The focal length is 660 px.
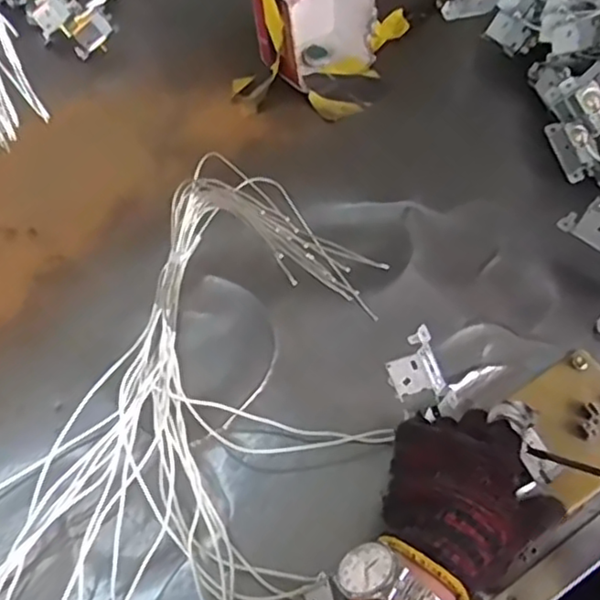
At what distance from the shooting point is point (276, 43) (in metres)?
0.769

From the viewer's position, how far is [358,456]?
543 millimetres

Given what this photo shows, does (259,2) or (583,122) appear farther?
(259,2)

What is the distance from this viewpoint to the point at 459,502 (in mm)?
418

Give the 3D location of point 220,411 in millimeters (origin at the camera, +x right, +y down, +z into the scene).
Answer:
(-66, 93, 549)

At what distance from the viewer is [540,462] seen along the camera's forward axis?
0.453 meters

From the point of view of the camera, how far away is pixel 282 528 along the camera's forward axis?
0.520 meters

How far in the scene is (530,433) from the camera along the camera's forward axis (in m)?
0.462

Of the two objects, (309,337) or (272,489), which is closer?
(272,489)

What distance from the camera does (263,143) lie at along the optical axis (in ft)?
2.431

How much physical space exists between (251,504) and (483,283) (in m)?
0.295

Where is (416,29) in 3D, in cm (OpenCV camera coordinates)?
(14.7, -34.1, 83.8)

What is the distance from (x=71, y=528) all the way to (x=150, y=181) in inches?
14.62

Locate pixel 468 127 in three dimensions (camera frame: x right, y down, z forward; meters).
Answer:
(0.200, -0.205, 0.786)

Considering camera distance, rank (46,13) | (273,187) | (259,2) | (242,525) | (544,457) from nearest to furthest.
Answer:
(544,457) < (242,525) < (273,187) < (259,2) < (46,13)

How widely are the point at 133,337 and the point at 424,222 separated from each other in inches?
11.98

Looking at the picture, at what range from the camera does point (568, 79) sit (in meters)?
0.676

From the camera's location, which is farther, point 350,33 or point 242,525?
point 350,33

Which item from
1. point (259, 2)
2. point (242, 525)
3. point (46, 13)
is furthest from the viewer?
point (46, 13)

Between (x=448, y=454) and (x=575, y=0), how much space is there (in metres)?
0.561

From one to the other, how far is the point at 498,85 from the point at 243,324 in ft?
1.398

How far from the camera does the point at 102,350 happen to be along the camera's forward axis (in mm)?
595

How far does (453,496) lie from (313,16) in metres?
0.672
